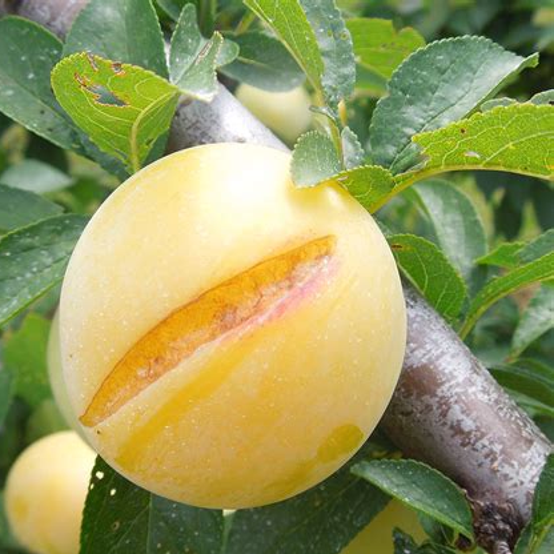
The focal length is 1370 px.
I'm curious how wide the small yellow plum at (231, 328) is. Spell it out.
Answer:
Five centimetres
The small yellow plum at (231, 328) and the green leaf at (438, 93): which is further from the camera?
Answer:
The green leaf
